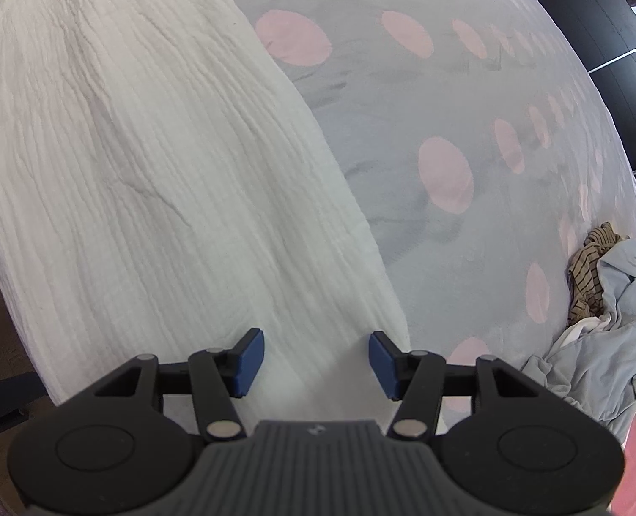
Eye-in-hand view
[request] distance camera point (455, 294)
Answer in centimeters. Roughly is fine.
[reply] Looking through the camera, point (455, 294) is about 26 cm away.
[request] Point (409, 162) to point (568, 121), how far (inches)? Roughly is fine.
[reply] The 3D distance between point (409, 162) and point (568, 121) comes to 21 in.
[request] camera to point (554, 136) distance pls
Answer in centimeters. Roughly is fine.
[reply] Point (554, 136) sits 41 cm from the camera.
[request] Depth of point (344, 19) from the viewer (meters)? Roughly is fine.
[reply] From where the picture was taken, point (344, 19) is about 0.27 m away.
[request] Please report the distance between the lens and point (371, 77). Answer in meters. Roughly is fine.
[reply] The distance between the lens and point (371, 77) is 0.27 m.
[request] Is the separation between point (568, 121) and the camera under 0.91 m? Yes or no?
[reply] Yes.
